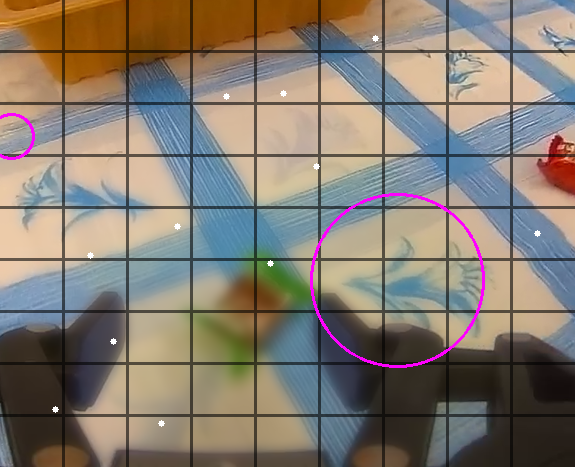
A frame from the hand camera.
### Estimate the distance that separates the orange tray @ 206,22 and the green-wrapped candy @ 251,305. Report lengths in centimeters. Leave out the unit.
18.6

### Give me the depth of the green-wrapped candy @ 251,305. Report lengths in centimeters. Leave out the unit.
18.9

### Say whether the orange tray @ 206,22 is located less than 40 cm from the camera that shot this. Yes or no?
yes

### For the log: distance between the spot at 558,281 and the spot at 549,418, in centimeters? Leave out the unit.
16.7

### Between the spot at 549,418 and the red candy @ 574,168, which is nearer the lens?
spot at 549,418

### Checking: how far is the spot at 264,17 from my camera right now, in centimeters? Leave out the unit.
31.6

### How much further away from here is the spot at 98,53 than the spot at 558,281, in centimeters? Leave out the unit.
6.3

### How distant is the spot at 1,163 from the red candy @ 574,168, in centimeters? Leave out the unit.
28.4

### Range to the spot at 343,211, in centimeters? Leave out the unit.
23.8

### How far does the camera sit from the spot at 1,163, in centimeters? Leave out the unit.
24.7

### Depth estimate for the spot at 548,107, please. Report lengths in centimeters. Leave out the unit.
29.6

